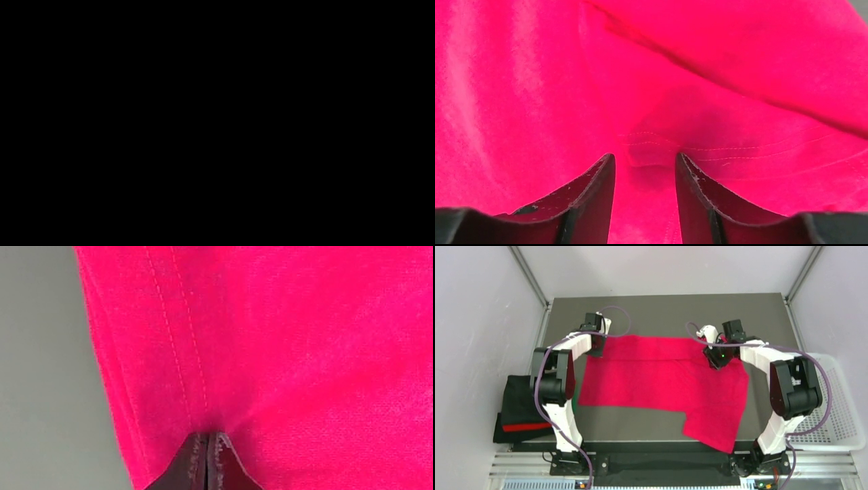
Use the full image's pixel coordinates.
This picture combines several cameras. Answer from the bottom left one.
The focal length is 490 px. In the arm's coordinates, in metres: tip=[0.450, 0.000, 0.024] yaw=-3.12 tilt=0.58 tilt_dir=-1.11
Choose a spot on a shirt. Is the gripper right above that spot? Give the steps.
Shirt: at (359, 271)
Where the gripper would land: (209, 441)
Offset right in the picture ≈ 0.040 m
Offset up in the picture ≈ 0.054 m
Picture right, in the arm's axes = (cos(yaw), sin(yaw)) = (cos(-3.12), sin(-3.12)) = (-1.000, -0.022)
Picture up, in the arm's axes = (-sin(yaw), cos(yaw)) = (0.022, -1.000)
Move = offset right * picture right + offset up * picture up = 0.040 * (-1.000, -0.022) + 0.054 * (0.022, -1.000) = (-0.039, -0.055) m
New position = tip + move = (0.450, 0.000) + (-0.039, -0.055) = (0.411, -0.055) m
Distance to move = sqrt((-0.039)^2 + (-0.055)^2) = 0.067 m
Lined up (within 0.02 m)? 0.067 >= 0.02, so no
